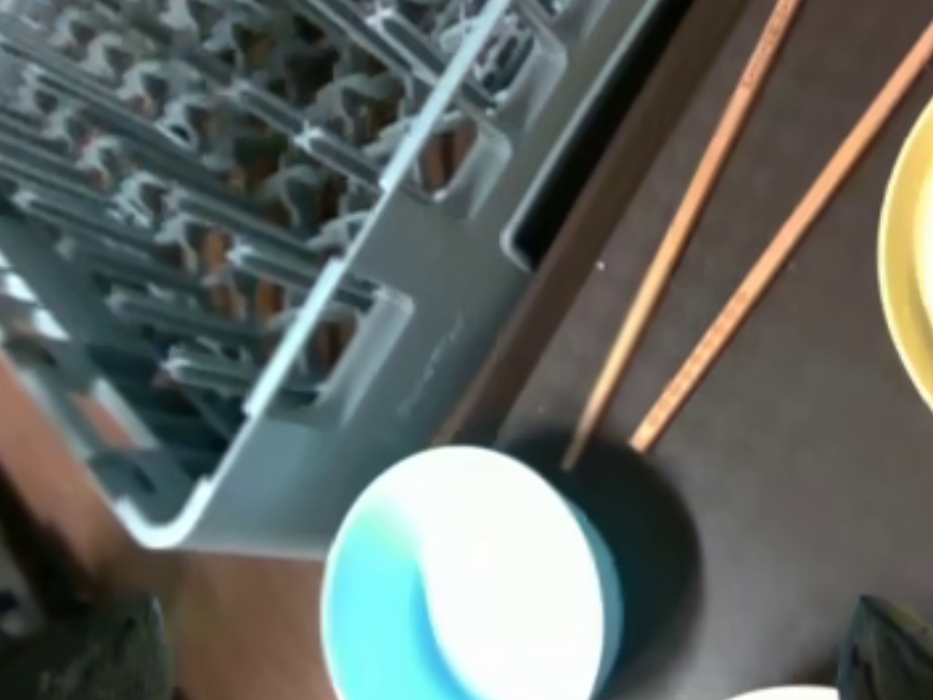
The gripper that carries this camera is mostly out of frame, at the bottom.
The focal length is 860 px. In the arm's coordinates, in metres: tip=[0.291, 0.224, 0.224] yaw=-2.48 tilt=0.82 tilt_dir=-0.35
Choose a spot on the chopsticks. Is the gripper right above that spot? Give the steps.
Chopsticks: at (836, 175)
Going straight down, the gripper lands at: (840, 602)
Offset right in the picture ≈ 0.013 m
Offset up in the picture ≈ 0.151 m
Picture right, in the arm's axes = (cos(yaw), sin(yaw)) = (cos(-2.48), sin(-2.48)) = (-0.789, -0.614)
Picture up, in the arm's axes = (-sin(yaw), cos(yaw)) = (0.614, -0.789)
Move = offset right × picture right + offset up × picture up = 0.013 × (-0.789, -0.614) + 0.151 × (0.614, -0.789) = (0.082, -0.127) m
Target = tip + move = (0.291, 0.224) + (0.082, -0.127) = (0.373, 0.097) m
Distance to move = √(0.082² + (-0.127)²) = 0.151 m
Lined up (within 0.02 m)? 0.151 ≥ 0.02, so no
